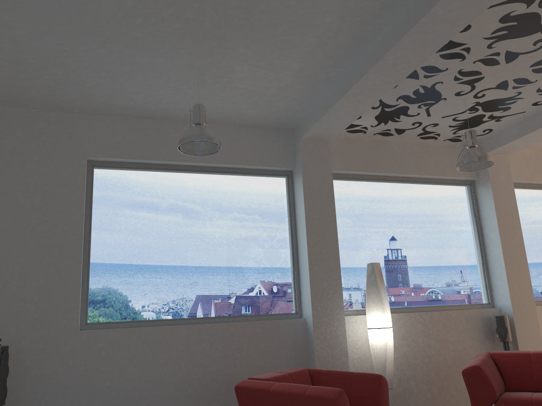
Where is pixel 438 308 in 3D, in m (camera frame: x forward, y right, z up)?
(6.06, 2.16, -1.37)

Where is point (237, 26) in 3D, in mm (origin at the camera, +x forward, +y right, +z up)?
(3753, -265, 1416)

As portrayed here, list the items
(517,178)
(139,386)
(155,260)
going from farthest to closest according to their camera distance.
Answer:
1. (517,178)
2. (155,260)
3. (139,386)

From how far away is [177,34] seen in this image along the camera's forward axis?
150 inches

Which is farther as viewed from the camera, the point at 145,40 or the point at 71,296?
the point at 71,296

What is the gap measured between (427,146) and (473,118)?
0.82m

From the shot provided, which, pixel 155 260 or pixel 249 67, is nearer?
pixel 249 67

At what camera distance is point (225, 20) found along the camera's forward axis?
3.67m

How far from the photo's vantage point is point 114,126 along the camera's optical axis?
5.21 metres

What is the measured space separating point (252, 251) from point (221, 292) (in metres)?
0.60

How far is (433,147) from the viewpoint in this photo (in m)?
6.56

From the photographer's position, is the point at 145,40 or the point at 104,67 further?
the point at 104,67

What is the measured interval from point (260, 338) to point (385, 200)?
2.50m

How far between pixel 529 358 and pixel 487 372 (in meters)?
0.70

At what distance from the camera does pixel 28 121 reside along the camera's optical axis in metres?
4.94

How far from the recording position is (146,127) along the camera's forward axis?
17.5ft

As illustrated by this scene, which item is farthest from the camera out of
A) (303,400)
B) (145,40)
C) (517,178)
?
(517,178)

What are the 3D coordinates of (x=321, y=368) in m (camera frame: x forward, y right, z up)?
(5.07, 0.55, -1.79)

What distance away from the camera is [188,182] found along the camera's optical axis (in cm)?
545

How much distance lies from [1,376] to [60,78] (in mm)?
2683

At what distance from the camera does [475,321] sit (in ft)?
19.9

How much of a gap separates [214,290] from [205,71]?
2.37 metres

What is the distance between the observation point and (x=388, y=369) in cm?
507
